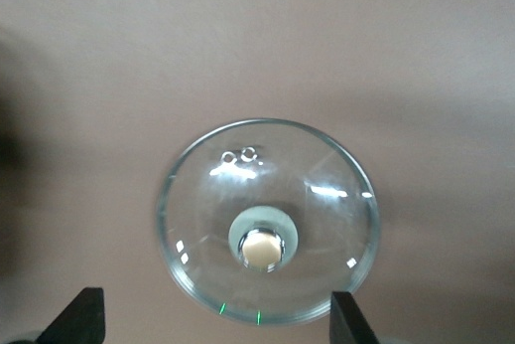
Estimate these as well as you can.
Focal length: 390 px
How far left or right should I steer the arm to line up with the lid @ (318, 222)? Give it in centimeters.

9 cm right

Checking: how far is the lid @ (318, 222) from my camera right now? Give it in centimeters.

42 cm

